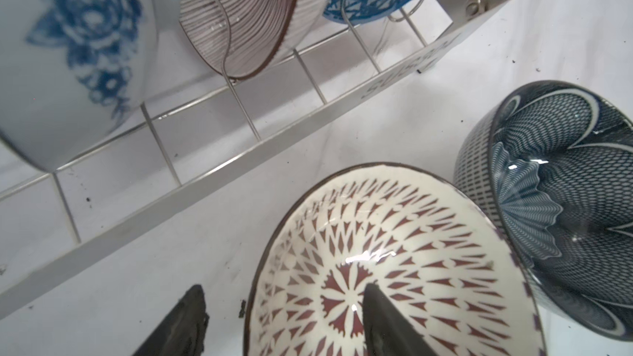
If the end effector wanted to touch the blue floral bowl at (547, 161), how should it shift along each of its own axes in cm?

17.2 cm to the right, 1.5 cm up and 7.8 cm forward from the fingertips.

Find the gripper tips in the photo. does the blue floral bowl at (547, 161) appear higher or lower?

In the photo, the blue floral bowl at (547, 161) appears higher than the gripper tips.

